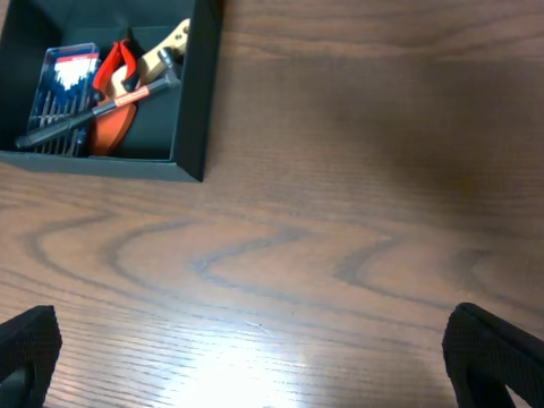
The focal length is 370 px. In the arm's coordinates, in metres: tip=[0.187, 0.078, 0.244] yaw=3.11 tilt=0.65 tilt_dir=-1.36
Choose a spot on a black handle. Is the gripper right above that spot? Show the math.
Black handle: pixel (51, 132)
Spot straight below the gripper: (282, 295)
Offset right in the image ≈ -0.216 m
Offset up in the image ≈ 0.153 m
Image right, in the arm's axes = (cos(yaw), sin(yaw)) = (cos(3.11), sin(3.11)) = (-1.000, 0.032)
Image up, in the arm's axes = (-sin(yaw), cos(yaw)) = (-0.032, -1.000)
Move = offset right * image right + offset up * image up = -0.216 * (-1.000, 0.032) + 0.153 * (-0.032, -1.000) = (0.211, -0.160) m
New position = tip + move = (0.187, 0.078) + (0.211, -0.160) = (0.398, -0.082) m
Length of the move = sqrt(0.211^2 + (-0.160)^2) = 0.265 m
Lined up (within 0.02 m)? 0.265 >= 0.02, so no
